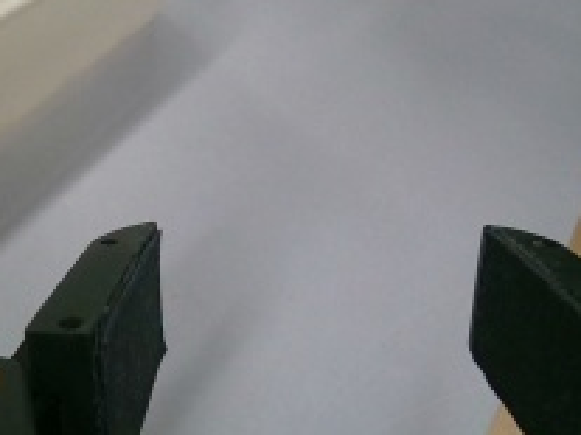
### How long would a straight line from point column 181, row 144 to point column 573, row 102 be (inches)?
approximately 6.8in

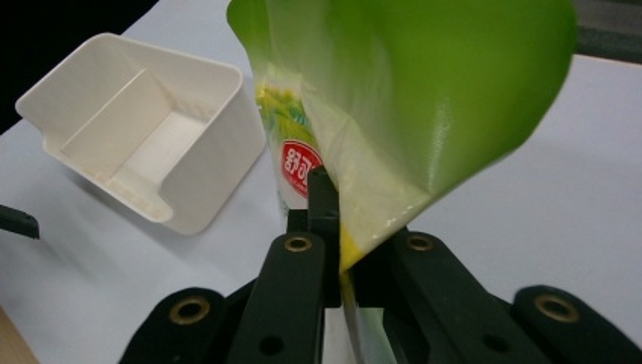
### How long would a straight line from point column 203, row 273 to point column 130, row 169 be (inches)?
approximately 6.7in

